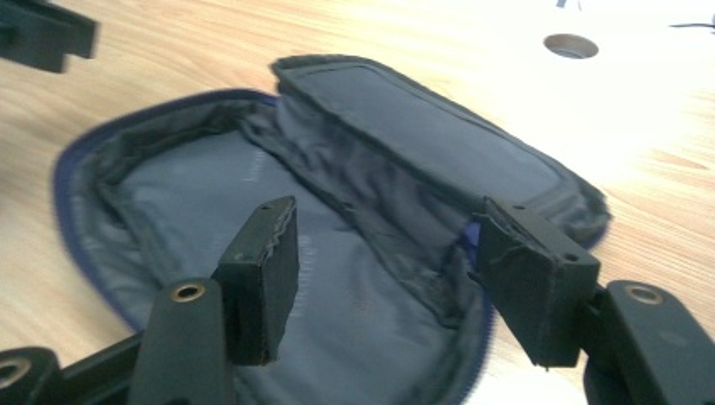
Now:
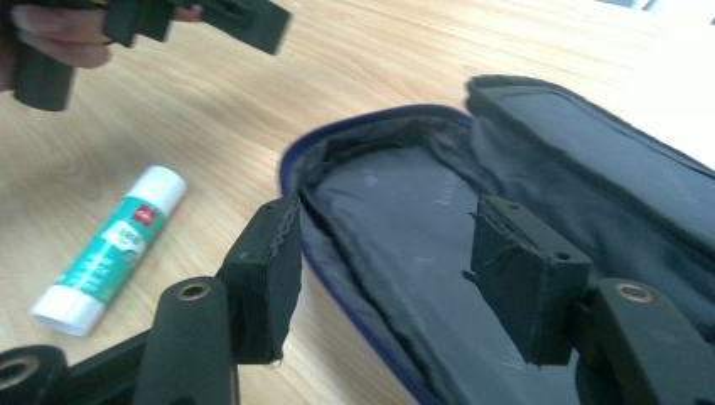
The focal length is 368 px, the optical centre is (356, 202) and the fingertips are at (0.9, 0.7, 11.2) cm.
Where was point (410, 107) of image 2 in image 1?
[213, 92]
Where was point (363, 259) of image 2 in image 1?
[159, 244]
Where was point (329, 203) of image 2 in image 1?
[131, 196]
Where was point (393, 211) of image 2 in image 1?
[199, 195]
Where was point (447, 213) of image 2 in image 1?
[254, 189]
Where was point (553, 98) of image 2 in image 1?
[361, 72]
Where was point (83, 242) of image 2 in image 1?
out of view
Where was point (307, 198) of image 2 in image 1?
[104, 195]
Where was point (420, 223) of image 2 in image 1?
[225, 202]
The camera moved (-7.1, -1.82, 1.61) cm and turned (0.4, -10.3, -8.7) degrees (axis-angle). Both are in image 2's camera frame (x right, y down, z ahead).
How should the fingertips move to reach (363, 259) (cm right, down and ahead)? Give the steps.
Same point in image 1: (159, 244)
Lens distortion: small
Without the rotation = (159, 244) rotated by (-0.4, 10.3, 8.7) degrees = (233, 220)
Shift in x = 233 - 363 = -130 px
Pixels from centre = 233 - 356 = -123 px
Depth = (focal length * move right - pixels from centre * move ahead) / shift = (368 * (-7.1) - (-123) * 1.61) / (-130) = (-2612.8 - (-198.03)) / (-130) = -2414.77 / (-130) = 18.6 cm
Right of the camera = (x - centre x) * depth / focal length = (363 - 356) * 18.6 / 368 = 0.4 cm
Down from the camera = (y - centre y) * depth / focal length = (259 - 202) * 18.6 / 368 = 2.9 cm
From the fingertips = (right, down, depth) - fingertips = (0.4, 2.9, 18.6) - (0.9, 0.7, 11.2) = (-0.5, 2.2, 7.4) cm
Is that point where the fingertips would close? no
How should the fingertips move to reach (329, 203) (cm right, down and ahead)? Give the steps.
Same point in image 1: (131, 196)
Lens distortion: small
Without the rotation = (131, 196) rotated by (-0.4, 10.3, 8.7) degrees = (216, 173)
Shift in x = 216 - 329 = -113 px
Pixels from centre = 216 - 356 = -140 px
Depth = (focal length * move right - pixels from centre * move ahead) / shift = (368 * (-7.1) - (-140) * 1.61) / (-113) = (-2612.8 - (-225.4)) / (-113) = -2387.4 / (-113) = 21.1 cm
Right of the camera = (x - centre x) * depth / focal length = (329 - 356) * 21.1 / 368 = -1.5 cm
Down from the camera = (y - centre y) * depth / focal length = (203 - 202) * 21.1 / 368 = 0.1 cm
From the fingertips = (right, down, depth) - fingertips = (-1.5, 0.1, 21.1) - (0.9, 0.7, 11.2) = (-2.4, -0.6, 9.9) cm
Is that point where the fingertips would close? no
